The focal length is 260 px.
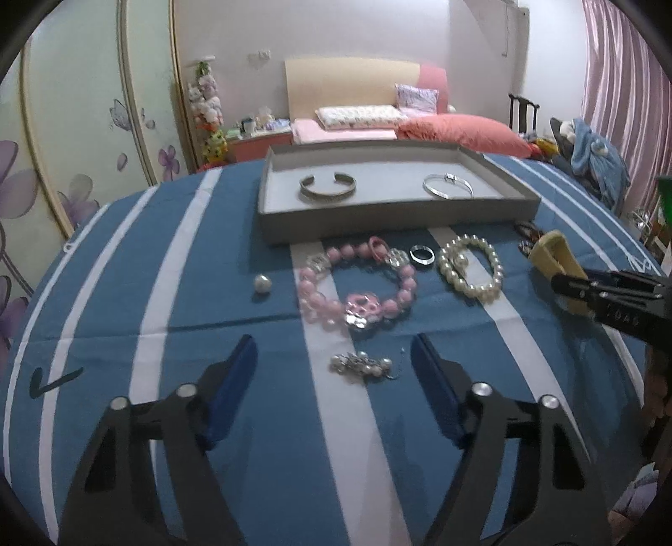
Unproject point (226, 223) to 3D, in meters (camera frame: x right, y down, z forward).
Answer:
(-0.119, -0.055, 0.259)

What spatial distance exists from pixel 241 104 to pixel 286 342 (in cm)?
224.1

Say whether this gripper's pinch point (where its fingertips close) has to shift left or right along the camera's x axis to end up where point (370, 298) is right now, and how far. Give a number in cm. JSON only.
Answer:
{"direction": "right", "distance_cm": 2.3}

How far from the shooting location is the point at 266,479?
0.315ft

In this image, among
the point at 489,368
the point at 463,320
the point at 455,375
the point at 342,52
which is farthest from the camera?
the point at 342,52

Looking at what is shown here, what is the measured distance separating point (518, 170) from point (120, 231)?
0.72 meters

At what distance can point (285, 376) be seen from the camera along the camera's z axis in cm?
14.0

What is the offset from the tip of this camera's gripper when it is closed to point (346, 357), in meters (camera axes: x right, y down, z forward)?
(0.007, 0.014, 0.016)

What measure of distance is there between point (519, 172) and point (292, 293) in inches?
19.85

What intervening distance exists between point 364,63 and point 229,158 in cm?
139.0

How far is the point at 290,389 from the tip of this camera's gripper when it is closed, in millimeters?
40

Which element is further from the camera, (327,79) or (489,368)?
(327,79)

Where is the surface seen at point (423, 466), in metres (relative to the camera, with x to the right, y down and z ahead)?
(0.045, 0.099, 0.099)

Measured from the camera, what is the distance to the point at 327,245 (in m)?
0.23

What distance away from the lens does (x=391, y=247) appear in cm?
22.1

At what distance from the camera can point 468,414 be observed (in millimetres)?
61

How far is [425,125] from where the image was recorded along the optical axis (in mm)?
1128

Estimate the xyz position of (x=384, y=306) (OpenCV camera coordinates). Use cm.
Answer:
(3.2, 2.1, 16.6)

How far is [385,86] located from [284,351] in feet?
7.77

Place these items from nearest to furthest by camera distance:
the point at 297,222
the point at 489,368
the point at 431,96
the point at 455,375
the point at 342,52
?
the point at 455,375, the point at 489,368, the point at 297,222, the point at 342,52, the point at 431,96

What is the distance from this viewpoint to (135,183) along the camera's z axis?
100.8cm

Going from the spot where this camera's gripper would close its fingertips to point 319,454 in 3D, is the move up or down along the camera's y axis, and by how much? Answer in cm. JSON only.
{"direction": "down", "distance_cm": 5.7}

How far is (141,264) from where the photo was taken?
0.709 ft

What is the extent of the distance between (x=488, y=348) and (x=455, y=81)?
9.226ft

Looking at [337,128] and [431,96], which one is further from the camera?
[431,96]

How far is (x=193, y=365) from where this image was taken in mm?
142
